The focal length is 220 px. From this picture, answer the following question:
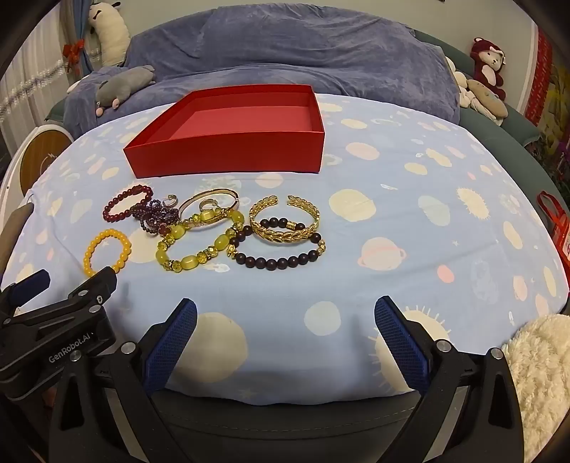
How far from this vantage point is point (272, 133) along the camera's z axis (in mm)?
198

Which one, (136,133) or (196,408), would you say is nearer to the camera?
(196,408)

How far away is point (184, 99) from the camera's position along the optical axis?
0.32m

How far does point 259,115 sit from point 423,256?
0.34 metres

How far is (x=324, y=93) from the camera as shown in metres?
0.79

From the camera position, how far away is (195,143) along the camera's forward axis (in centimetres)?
20.4

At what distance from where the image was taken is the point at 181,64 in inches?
38.21

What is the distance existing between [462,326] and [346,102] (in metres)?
0.49

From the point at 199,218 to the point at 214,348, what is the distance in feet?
0.38

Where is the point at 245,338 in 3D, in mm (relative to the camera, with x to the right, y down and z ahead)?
(-26, 63, 130)

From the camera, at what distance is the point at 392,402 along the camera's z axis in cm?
10.1

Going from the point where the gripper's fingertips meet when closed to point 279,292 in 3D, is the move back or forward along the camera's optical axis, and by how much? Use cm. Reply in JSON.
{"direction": "forward", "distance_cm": 2.1}

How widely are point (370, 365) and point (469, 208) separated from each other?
0.24 meters

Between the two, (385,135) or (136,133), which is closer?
(385,135)

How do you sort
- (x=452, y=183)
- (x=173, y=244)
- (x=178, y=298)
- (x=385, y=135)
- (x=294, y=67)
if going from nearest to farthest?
(x=178, y=298), (x=173, y=244), (x=452, y=183), (x=385, y=135), (x=294, y=67)

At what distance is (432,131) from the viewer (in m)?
0.37

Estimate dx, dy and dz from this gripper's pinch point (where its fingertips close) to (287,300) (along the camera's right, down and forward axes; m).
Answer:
(0.000, 0.005, 0.018)

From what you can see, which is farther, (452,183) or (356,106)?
(356,106)

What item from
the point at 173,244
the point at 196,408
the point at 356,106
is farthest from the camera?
the point at 356,106

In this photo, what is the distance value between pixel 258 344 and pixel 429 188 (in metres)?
0.26

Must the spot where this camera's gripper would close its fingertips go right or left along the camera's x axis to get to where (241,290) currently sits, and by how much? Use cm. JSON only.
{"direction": "left", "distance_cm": 3.2}

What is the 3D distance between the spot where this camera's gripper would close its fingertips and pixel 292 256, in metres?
0.04

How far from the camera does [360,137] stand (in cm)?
30.1

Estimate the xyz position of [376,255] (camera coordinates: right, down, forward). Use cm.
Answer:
(7.3, 1.3, 16.9)

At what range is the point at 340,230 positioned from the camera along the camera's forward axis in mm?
185

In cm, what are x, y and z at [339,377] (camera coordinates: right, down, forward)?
(3.3, 8.5, 11.4)
